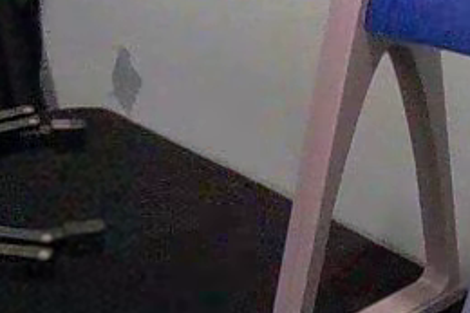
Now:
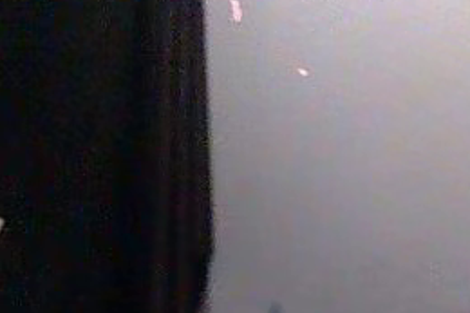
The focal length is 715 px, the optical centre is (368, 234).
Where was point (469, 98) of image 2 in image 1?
out of view
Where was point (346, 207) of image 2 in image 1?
out of view
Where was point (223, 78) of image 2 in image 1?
out of view
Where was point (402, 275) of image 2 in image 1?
out of view
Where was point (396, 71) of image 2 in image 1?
out of view
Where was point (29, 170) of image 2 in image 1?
out of view
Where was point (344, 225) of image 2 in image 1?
out of view
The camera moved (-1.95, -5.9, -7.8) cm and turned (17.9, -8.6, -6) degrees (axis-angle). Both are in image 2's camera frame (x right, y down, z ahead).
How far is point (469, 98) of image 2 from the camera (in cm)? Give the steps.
In image 1: out of view, so can't triangulate
Depth ≈ 61.3 cm
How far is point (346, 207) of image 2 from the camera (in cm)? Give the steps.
In image 1: out of view, so can't triangulate
Depth ≈ 77.7 cm
